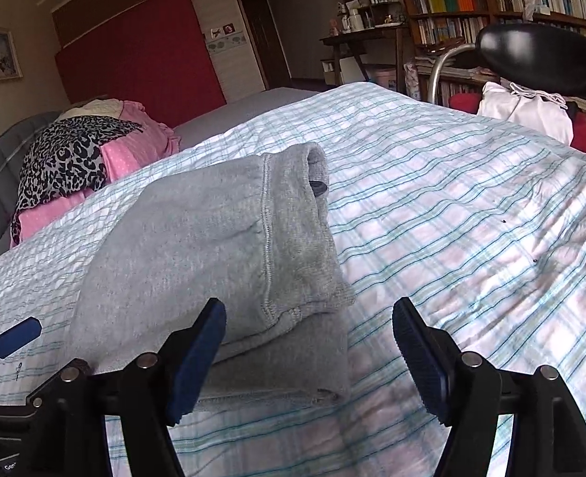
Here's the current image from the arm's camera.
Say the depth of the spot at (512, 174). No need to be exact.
222 mm.
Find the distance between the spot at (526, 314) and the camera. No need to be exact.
117 mm.
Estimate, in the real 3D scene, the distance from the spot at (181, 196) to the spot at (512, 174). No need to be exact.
329 mm.
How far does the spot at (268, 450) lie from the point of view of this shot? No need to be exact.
122 mm.
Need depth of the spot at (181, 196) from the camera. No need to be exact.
260 mm.
